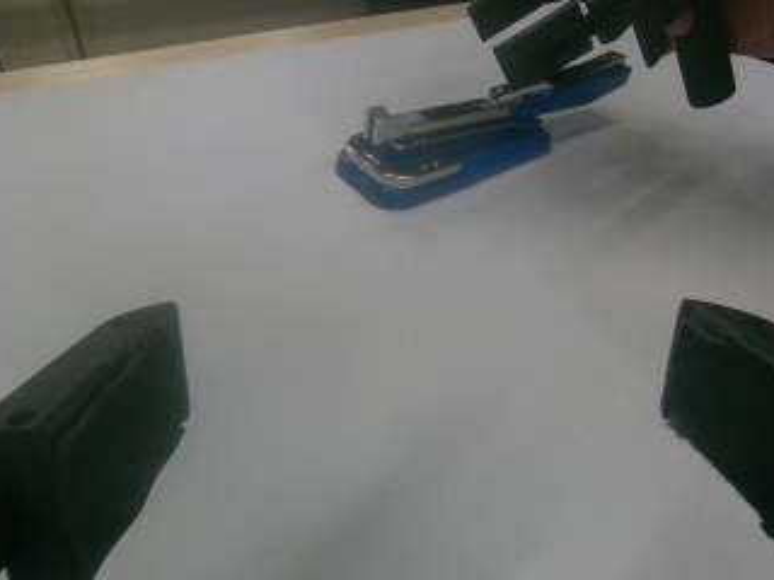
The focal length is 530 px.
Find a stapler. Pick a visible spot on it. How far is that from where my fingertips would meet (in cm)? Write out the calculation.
Where the fingertips would meet: at (415, 325), depth ≈ 11.4 cm
Stapler: at (424, 151), depth ≈ 27.8 cm
Ahead = object depth - fingertip depth = 27.8 - 11.4 = 16.4 cm
Right of the fingertips ≈ 1.9 cm
Down from the fingertips ≈ -8.1 cm
Straight-line distance = √(ahead² + right² + down²) = √(16.4² + 1.9² + (-8.1)²) = 18.4 cm
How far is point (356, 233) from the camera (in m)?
0.254
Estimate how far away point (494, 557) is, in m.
0.149
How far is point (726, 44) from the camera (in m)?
0.268
